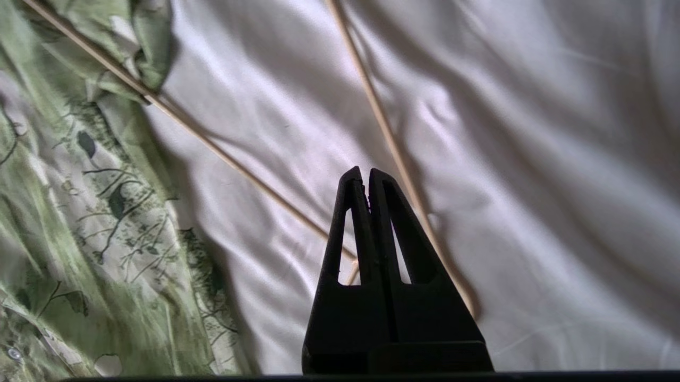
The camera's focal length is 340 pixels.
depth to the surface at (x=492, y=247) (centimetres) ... 18.0
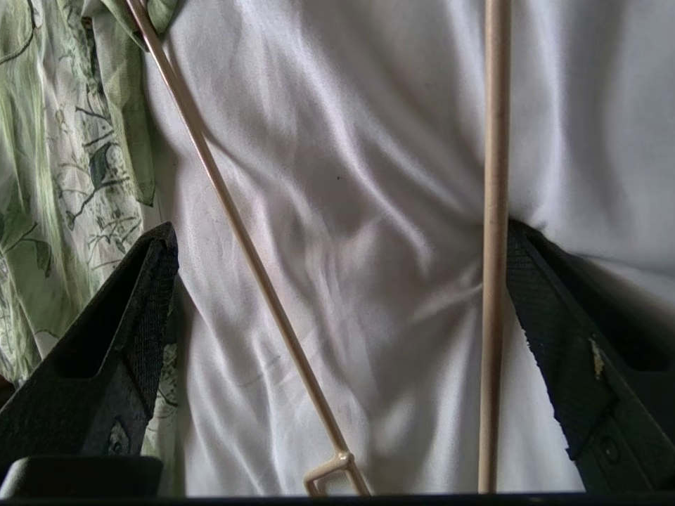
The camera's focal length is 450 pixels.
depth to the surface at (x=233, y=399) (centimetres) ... 18.0
